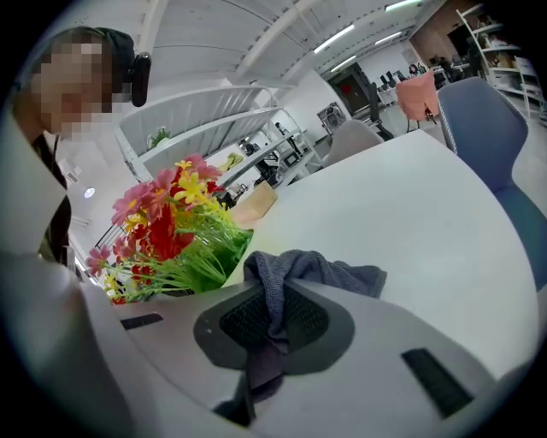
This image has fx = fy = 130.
Relative to the camera, the spot at pixel (300, 160) sits at a depth of 181 centimetres.
From where the picture was taken, the spot at pixel (263, 123) is about 182 centimetres away.
The spot at pixel (179, 128) lies at roughly 108 centimetres from the camera.
The depth of the spot at pixel (269, 112) is 149 centimetres.
